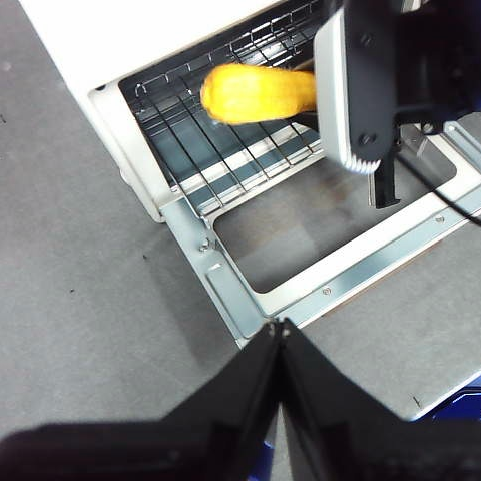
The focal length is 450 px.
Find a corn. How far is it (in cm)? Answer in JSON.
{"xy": [238, 94], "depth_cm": 22.1}
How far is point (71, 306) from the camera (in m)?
0.427
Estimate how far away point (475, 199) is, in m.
0.398
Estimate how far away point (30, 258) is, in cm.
45.0
